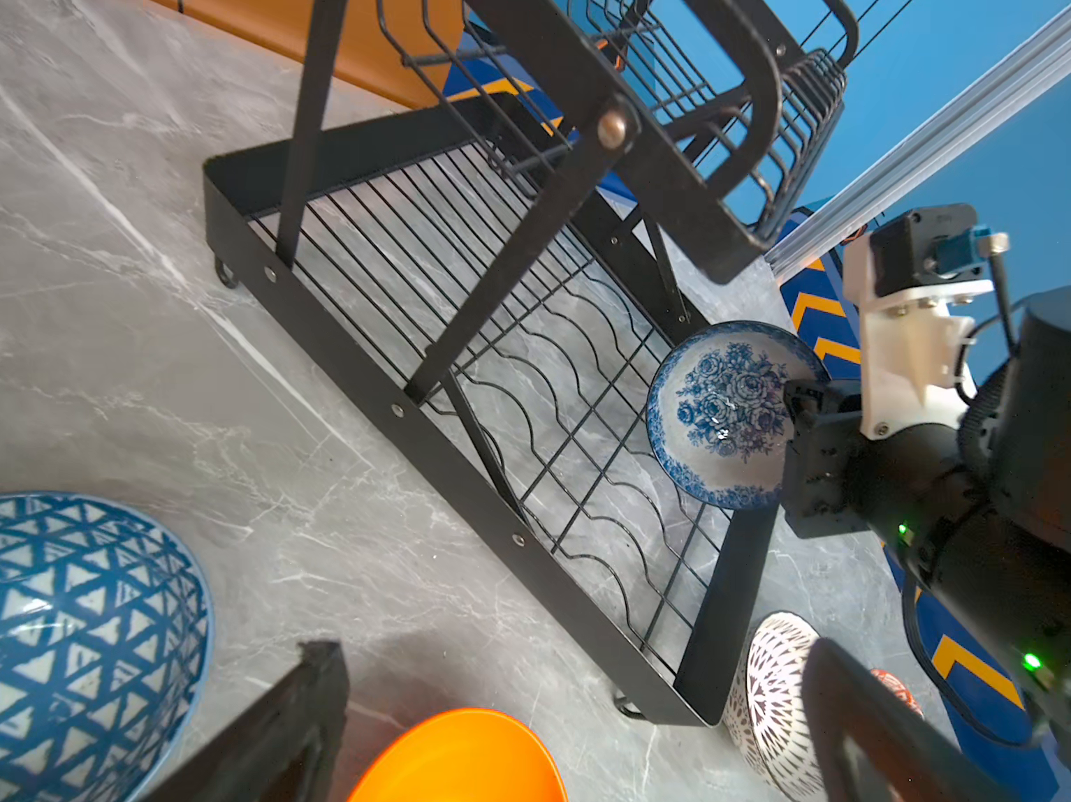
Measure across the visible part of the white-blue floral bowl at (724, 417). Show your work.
True size ~ 12.1 cm
Opposite edges: (693, 497), (759, 322)
Size in the image = sqrt((759 - 693)**2 + (497 - 322)**2) = 187 px
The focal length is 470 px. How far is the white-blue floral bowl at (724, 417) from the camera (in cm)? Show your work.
Depth = focal length * true size / size in the image = 470 * 12.1 / 187 = 30.4 cm
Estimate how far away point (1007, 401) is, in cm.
14.5
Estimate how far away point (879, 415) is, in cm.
21.5
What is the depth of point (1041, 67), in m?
0.541
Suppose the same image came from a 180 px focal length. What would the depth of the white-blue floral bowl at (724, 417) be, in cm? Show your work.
Depth = focal length * true size / size in the image = 180 * 12.1 / 187 = 11.6 cm
